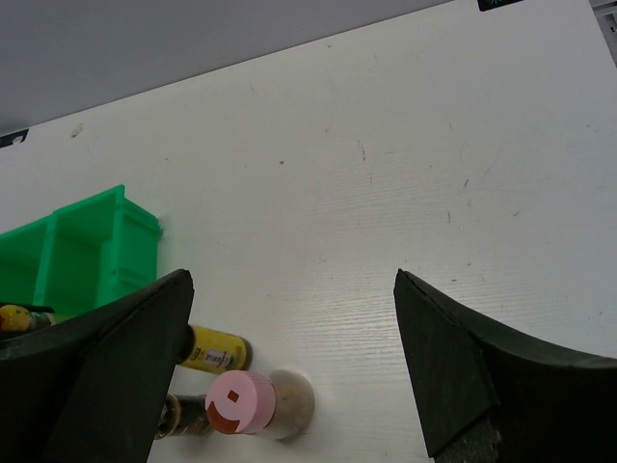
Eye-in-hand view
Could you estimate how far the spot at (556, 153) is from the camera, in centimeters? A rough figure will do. Approx. 38 centimeters.
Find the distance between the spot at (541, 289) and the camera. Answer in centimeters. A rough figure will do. Approx. 34 centimeters.
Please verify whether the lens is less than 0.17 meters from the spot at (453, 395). Yep.
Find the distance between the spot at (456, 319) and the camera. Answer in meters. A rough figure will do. Approx. 0.10 meters.
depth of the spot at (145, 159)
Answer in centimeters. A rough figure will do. Approx. 61 centimeters.
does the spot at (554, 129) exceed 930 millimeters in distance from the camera Nope.
